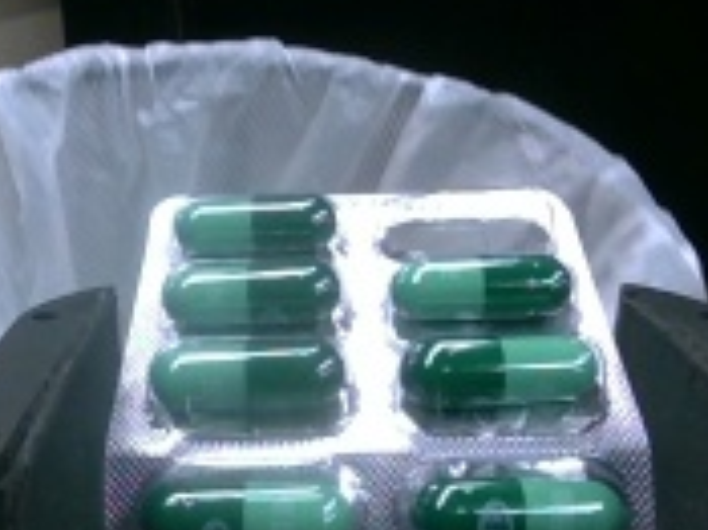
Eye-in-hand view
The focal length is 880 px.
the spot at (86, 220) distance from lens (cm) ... 31.7
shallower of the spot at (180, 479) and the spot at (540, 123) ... spot at (180, 479)
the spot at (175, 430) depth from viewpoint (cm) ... 8.4
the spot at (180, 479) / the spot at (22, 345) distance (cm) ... 2.0
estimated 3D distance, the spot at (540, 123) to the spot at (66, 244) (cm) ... 16.7
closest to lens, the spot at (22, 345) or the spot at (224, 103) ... spot at (22, 345)
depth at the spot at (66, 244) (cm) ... 30.7
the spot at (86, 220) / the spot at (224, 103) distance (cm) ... 6.7
